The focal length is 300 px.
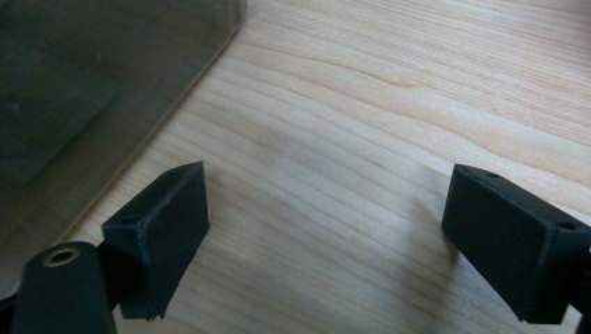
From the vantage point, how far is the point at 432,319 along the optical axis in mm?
88

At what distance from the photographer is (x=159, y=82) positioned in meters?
0.10

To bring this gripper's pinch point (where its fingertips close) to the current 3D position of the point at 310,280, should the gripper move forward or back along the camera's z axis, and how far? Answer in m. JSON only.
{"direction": "back", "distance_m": 0.019}

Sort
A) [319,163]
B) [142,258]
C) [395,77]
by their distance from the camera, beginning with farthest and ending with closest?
[395,77] > [319,163] > [142,258]

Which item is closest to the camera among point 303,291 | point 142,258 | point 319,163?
point 142,258

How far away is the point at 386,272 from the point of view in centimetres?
9.5

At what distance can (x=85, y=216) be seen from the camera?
9.0 centimetres

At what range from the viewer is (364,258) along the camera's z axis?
0.317ft

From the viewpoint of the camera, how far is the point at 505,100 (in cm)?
12.7

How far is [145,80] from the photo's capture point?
0.294 feet

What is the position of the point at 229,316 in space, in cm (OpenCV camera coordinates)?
(-1.9, 4.4, 8.8)

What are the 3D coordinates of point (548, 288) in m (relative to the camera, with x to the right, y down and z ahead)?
(0.051, 0.025, 0.060)

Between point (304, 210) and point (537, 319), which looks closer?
point (537, 319)

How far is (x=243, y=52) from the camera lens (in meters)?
0.14

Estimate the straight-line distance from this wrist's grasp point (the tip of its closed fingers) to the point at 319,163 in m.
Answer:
0.008

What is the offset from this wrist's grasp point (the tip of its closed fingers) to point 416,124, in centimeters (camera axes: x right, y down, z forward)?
(4.0, -2.3, 0.9)

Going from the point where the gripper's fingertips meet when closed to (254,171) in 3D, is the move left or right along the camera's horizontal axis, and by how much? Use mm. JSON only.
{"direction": "left", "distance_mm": 24}

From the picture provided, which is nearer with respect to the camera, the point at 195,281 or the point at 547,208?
the point at 547,208

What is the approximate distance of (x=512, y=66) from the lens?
0.449ft

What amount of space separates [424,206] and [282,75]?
0.259 feet

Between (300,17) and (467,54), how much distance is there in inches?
3.22

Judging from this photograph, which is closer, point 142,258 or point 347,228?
point 142,258

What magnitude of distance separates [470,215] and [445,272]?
26 mm

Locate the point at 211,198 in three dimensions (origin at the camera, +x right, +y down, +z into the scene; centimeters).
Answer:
(-2.9, 1.1, 10.6)

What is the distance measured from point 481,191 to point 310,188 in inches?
2.07
